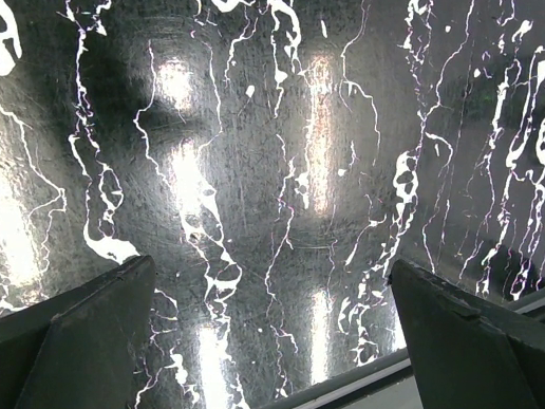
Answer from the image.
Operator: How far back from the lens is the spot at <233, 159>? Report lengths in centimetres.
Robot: The depth is 25.4 centimetres.
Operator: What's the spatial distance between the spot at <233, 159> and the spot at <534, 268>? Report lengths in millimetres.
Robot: Just about 395 millimetres.
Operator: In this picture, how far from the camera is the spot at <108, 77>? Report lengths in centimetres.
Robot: The depth is 20.9 centimetres.
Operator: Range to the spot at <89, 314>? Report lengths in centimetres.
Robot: 9.4 centimetres.
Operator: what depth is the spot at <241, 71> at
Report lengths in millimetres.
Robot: 237 millimetres, roughly.
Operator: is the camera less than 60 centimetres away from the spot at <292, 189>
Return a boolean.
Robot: True
